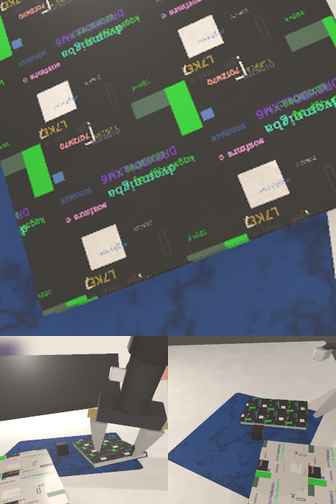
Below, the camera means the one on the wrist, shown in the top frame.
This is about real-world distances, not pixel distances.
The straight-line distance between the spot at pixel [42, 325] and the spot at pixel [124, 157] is 0.066 m.
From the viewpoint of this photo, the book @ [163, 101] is 0.162 m away.
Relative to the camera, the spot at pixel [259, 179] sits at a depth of 0.150 m.
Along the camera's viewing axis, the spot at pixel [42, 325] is 0.165 m out.
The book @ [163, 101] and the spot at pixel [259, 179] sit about 0.041 m from each other.
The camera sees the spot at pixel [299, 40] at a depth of 0.157 m.
